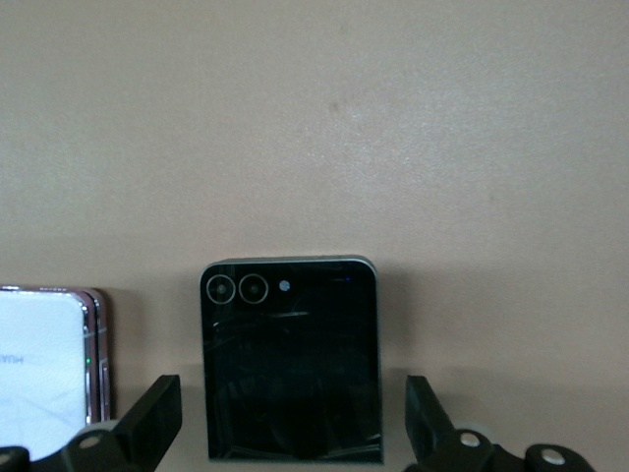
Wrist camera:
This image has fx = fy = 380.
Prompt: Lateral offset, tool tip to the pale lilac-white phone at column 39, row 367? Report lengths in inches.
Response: left by 4.2 inches

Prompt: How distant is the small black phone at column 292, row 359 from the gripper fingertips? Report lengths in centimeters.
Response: 2.1 centimeters

